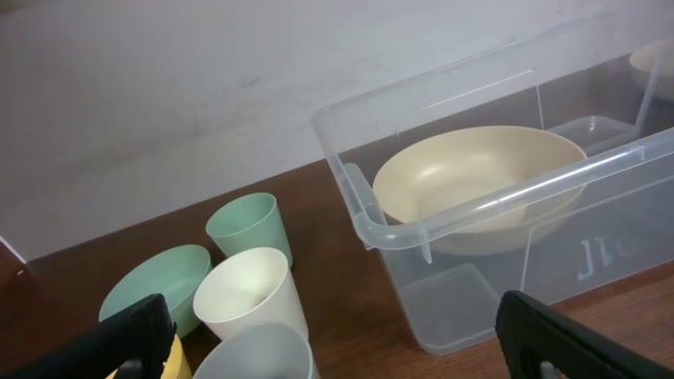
Operator: How far in front of the tool tip does the teal bowl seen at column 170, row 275 sit along the tool axis, ignoring sideways offset?
[A] 189.1 cm [B] 97.0 cm [C] 25.5 cm [D] 49.7 cm
Robot: [C] 25.5 cm
Operator: Measure the sideways offset of the teal bowl from the jaws.
[A] right: 20.5 cm [B] left: 20.5 cm
Robot: [B] left: 20.5 cm
